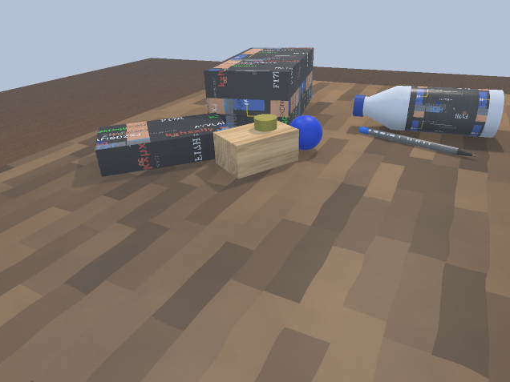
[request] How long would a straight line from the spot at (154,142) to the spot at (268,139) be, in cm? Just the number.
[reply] 12.9
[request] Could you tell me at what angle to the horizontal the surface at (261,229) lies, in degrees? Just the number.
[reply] 0
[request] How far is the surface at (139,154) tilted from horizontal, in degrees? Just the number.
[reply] 90
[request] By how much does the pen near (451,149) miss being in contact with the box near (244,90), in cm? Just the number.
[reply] 9.1
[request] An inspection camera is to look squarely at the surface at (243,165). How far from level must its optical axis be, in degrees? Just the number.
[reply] 0
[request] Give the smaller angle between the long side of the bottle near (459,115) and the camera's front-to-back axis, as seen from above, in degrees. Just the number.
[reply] 68
